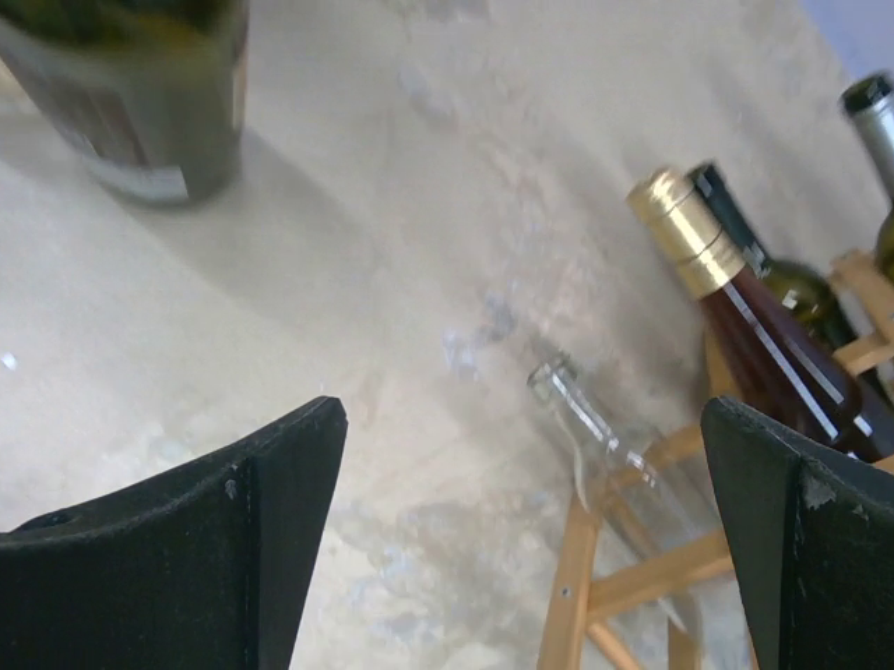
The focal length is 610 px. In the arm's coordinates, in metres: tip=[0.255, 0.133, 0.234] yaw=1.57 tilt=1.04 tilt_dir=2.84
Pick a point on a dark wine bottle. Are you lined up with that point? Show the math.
Dark wine bottle: pixel (808, 391)
Going straight down, the gripper lands at: (348, 395)
Error right in the picture ≈ 0.195 m
Error up in the picture ≈ 0.003 m
Picture right, in the arm's axes = (cos(yaw), sin(yaw)) = (cos(1.57), sin(1.57)) = (0.001, 1.000)
Picture up, in the arm's axes = (-sin(yaw), cos(yaw)) = (-1.000, 0.001)
Move = error right × picture right + error up × picture up = 0.195 × (0.001, 1.000) + 0.003 × (-1.000, 0.001) = (-0.003, 0.195) m
Goal = tip + move = (0.255, 0.133) + (-0.003, 0.195) = (0.252, 0.328) m
Distance to move = √((-0.003)² + 0.195²) = 0.195 m
Lined up (within 0.02 m)? 0.195 ≥ 0.02, so no
